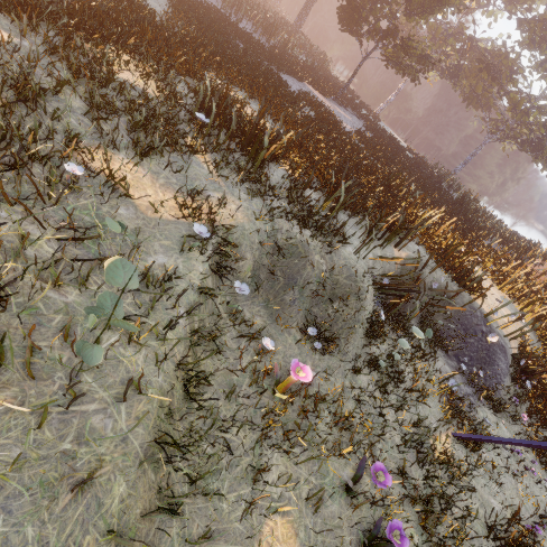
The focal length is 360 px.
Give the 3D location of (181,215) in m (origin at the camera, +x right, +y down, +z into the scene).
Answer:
(-1.39, -0.84, 5.54)

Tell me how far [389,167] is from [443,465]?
1497 centimetres

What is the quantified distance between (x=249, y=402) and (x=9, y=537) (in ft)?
10.7

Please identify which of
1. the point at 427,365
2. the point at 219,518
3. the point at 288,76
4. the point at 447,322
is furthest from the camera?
the point at 288,76

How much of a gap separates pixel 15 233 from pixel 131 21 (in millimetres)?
8487

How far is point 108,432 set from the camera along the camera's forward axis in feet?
9.15

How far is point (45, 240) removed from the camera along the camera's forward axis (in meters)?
3.85

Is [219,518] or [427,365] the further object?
[427,365]

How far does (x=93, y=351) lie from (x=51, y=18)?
7944mm

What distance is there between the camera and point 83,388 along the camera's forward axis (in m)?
2.97

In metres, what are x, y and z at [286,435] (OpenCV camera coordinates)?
(0.18, 2.31, 4.90)

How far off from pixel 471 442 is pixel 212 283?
6.41 metres

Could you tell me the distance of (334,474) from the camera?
5000mm

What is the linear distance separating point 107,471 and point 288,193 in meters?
6.51

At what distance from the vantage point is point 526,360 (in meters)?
10.6

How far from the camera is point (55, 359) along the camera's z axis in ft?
9.93

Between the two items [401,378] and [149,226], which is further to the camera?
[401,378]

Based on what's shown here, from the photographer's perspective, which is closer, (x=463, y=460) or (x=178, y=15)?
(x=463, y=460)

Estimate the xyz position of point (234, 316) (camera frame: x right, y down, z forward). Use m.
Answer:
(-0.68, 0.79, 6.33)

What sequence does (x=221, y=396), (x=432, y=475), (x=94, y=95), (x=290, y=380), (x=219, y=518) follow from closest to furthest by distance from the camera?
(x=219, y=518) → (x=221, y=396) → (x=290, y=380) → (x=432, y=475) → (x=94, y=95)

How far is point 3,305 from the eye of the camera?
3.12 metres

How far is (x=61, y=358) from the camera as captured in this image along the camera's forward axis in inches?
116

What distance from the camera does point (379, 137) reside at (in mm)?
23875
